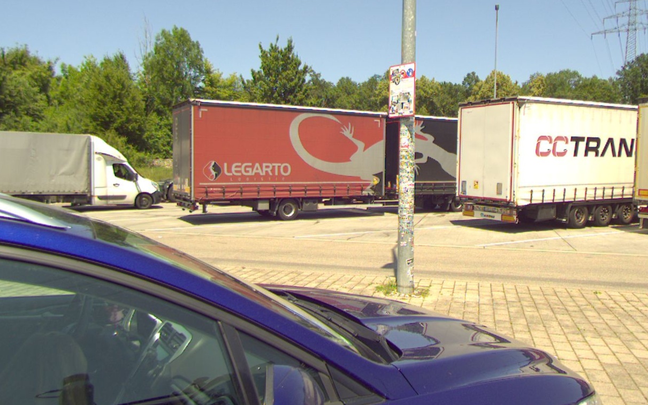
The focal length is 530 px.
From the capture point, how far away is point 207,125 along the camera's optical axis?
1754 cm

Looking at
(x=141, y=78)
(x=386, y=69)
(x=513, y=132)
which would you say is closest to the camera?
(x=386, y=69)

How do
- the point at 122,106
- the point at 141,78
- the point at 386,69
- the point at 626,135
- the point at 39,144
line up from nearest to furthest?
the point at 386,69, the point at 626,135, the point at 39,144, the point at 122,106, the point at 141,78

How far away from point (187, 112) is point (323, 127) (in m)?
5.05

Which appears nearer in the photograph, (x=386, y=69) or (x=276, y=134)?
(x=386, y=69)

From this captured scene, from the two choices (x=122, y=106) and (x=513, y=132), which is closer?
(x=513, y=132)

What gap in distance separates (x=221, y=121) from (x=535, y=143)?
1015 cm

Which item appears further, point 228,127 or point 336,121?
point 336,121

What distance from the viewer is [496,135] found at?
16081mm

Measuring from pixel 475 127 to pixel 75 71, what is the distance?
3671cm

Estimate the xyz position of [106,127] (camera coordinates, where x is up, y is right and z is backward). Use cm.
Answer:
(500, -1505, -3672)

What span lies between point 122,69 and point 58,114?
659 cm

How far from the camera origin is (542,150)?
16.3 metres

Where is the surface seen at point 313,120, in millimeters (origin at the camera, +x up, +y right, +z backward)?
(2923, -375, -19483)

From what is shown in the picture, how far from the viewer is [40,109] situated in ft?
132

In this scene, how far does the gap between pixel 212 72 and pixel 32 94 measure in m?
13.7

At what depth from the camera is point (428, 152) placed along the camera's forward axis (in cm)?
2221

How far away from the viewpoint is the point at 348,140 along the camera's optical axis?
20242 mm

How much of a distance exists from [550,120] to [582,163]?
2098mm

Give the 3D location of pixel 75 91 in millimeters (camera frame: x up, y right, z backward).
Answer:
(8201, -19105, -40833)

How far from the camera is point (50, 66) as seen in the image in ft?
150

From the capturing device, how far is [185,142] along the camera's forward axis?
1746 cm

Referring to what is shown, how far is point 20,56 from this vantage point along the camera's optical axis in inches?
1747
